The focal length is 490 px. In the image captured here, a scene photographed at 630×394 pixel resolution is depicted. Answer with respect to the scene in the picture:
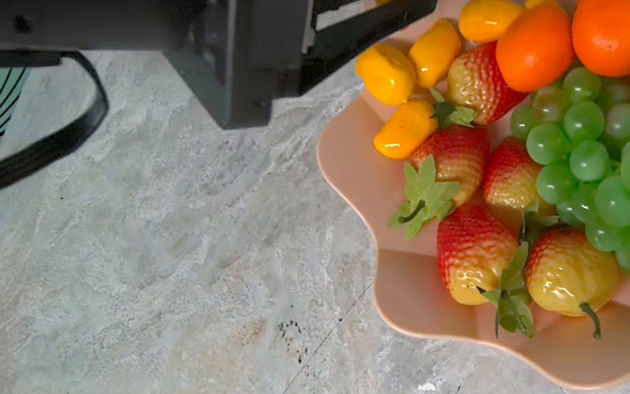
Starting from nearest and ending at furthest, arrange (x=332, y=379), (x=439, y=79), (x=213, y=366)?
(x=439, y=79), (x=332, y=379), (x=213, y=366)

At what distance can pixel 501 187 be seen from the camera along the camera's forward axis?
0.786 ft

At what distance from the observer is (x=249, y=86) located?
0.507 feet

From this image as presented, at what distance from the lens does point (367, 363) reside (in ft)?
1.000

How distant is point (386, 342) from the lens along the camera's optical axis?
30.0 centimetres

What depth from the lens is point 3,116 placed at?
2.358 ft

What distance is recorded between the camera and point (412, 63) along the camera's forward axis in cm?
28.3

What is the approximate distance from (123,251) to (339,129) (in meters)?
0.269

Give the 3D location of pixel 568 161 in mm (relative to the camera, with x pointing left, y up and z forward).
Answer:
(-120, 17, 213)

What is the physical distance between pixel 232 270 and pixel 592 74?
28.4 cm

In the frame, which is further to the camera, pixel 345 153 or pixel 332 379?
pixel 332 379

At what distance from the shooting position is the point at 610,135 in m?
0.204

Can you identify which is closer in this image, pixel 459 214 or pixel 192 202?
pixel 459 214

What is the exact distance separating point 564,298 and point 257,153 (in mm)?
280

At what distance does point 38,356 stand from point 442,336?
41.7 centimetres

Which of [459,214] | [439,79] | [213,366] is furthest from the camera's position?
[213,366]

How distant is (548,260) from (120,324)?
0.368 m

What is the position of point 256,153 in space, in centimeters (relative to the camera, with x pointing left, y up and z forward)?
(4.0, 3.2, 41.6)

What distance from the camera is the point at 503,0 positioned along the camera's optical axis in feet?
0.872

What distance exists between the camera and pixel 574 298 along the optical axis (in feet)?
0.599

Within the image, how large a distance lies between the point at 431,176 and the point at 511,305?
0.253 ft

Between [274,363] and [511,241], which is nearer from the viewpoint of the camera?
[511,241]

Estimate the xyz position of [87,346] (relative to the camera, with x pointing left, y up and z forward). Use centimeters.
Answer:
(17.8, -11.7, 47.2)
